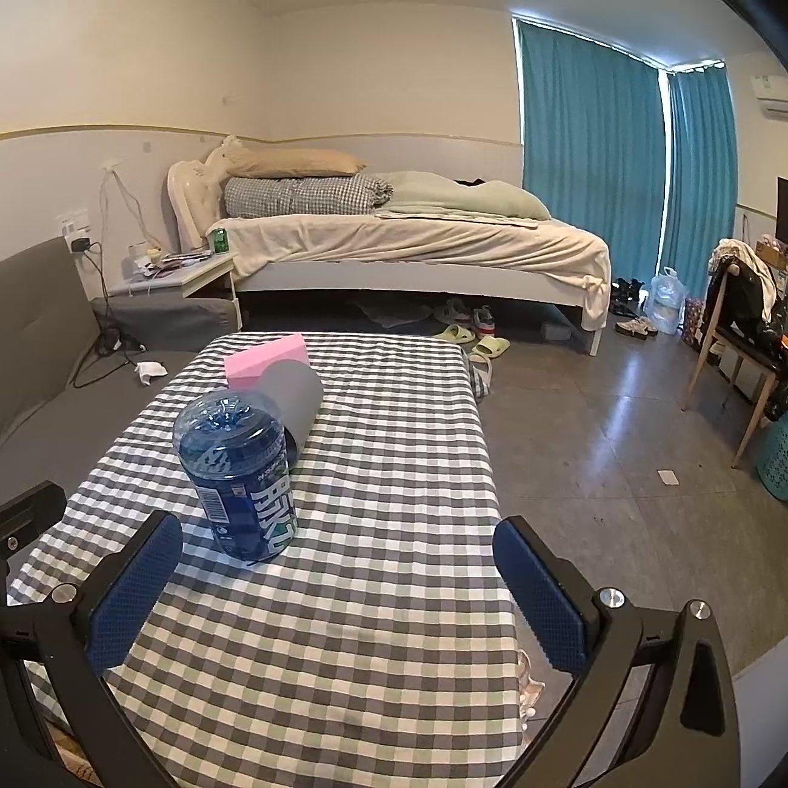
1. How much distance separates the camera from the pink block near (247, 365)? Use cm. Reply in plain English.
The camera sees the pink block near (247, 365) at a depth of 41.5 centimeters.
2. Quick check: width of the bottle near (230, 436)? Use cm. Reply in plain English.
Side to side, the width of the bottle near (230, 436) is about 6.1 centimeters.
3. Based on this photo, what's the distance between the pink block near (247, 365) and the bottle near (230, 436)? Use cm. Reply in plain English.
In the real scene, the pink block near (247, 365) and the bottle near (230, 436) are separated by 21.6 centimeters, point to point.
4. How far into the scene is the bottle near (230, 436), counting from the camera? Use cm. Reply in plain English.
The bottle near (230, 436) has a depth from the camera of 21.3 centimeters.
